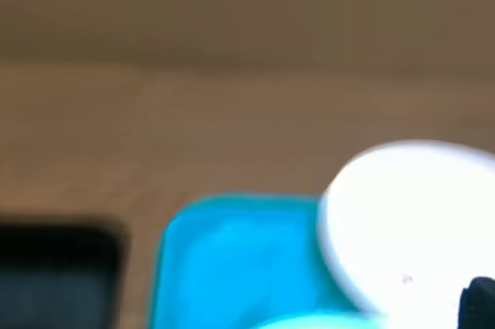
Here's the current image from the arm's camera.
Does the black tray at 40,268 appear on the left or right relative to the tool tip?

I'd say left.

Does the turquoise tray at 242,276 appear on the left or right relative to the tool tip?

I'd say right.

After a 36 cm push forward along its pointing axis, is the end effector still shy of the turquoise tray at 242,276? (yes/no)

No

In the approach direction, what's the distance between the fingertips and the black tray at 40,268 (cm)?

Around 17.0 cm forward.

